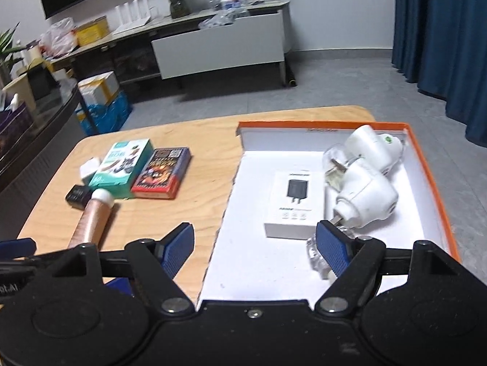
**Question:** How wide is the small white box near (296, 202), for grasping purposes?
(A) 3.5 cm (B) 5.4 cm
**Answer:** B

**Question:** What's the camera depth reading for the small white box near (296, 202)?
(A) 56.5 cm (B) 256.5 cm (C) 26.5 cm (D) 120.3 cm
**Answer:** C

